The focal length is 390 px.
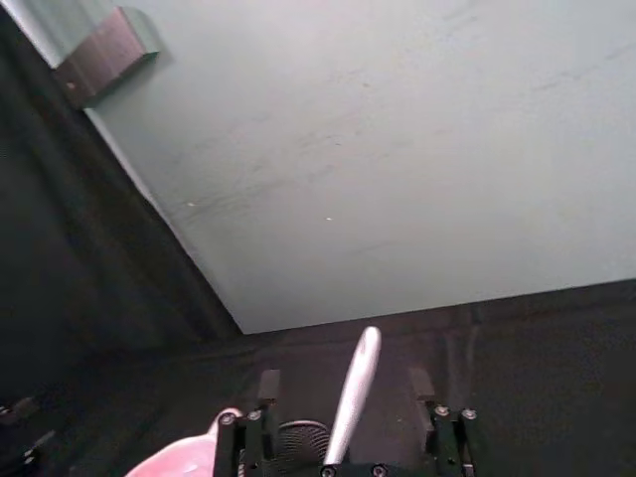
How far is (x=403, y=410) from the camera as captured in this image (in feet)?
1.196

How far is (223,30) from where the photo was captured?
2.296 feet

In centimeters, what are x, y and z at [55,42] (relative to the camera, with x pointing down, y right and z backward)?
(-42.2, -56.1, -83.0)

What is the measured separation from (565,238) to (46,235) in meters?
1.045

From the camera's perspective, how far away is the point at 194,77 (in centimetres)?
76.6

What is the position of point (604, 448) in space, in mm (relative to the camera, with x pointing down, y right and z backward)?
(143, 195, -264)

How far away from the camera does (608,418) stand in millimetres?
277

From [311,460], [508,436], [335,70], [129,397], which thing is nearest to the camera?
[311,460]

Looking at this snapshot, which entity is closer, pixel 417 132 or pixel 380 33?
pixel 380 33

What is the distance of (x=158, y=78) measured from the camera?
2.605 feet

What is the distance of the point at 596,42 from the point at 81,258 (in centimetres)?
104.6

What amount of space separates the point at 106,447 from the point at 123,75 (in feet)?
2.239

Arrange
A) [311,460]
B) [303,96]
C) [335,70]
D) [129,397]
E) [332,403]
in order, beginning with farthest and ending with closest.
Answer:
[303,96] > [335,70] > [129,397] > [332,403] > [311,460]

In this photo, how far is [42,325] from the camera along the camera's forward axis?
0.846 metres

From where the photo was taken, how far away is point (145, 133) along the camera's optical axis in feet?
2.885

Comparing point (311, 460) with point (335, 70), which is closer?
point (311, 460)

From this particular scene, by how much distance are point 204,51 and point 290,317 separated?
0.644m

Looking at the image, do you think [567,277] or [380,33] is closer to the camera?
[380,33]

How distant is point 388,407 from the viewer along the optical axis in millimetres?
375

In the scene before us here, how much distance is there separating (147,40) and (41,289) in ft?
1.887

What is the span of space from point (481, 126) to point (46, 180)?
35.14 inches

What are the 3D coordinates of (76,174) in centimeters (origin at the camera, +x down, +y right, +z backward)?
(-14.7, -54.7, -88.0)

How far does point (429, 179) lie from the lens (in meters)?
0.707
